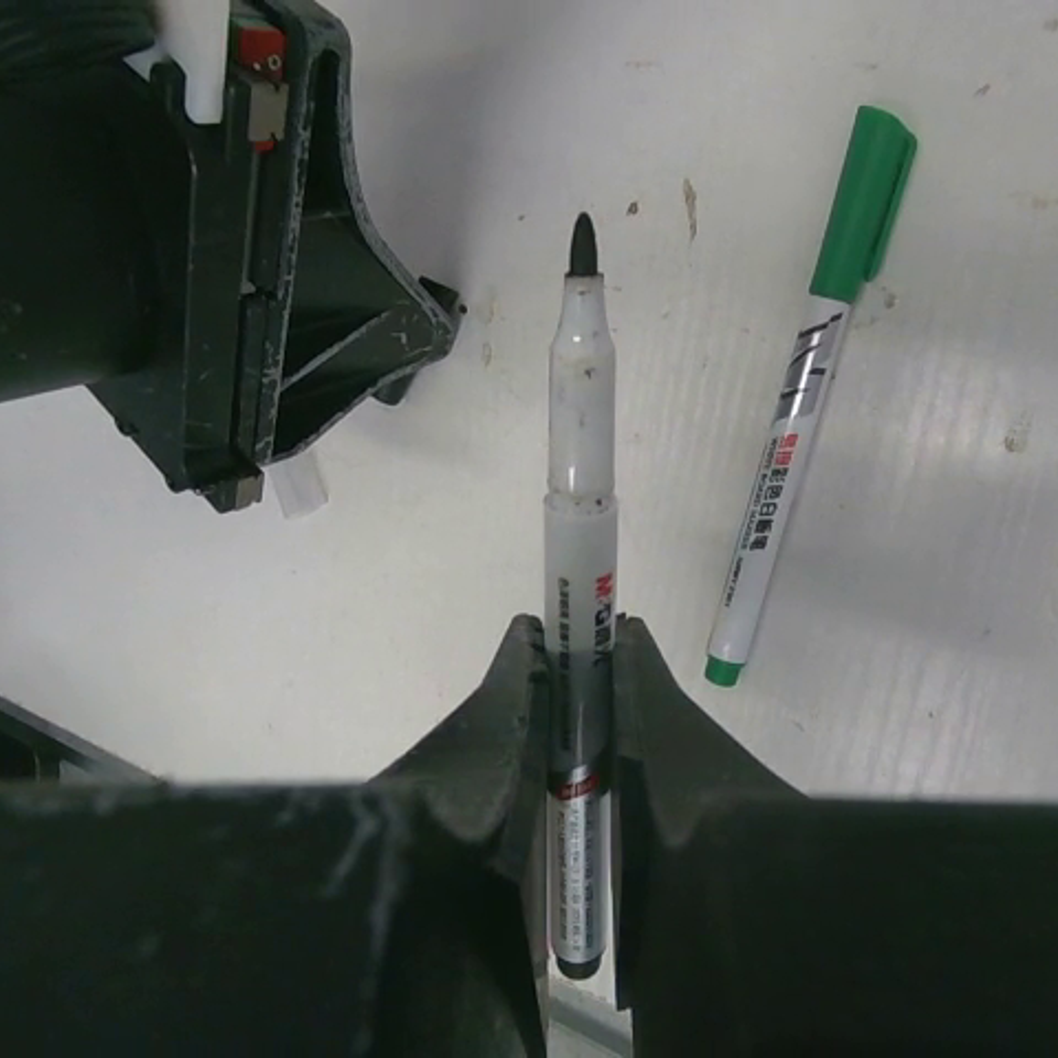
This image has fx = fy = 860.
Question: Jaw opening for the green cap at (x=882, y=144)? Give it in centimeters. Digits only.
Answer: 1.4

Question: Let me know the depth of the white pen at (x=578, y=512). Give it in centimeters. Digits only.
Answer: 11.0

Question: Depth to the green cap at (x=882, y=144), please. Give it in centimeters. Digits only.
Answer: 18.8

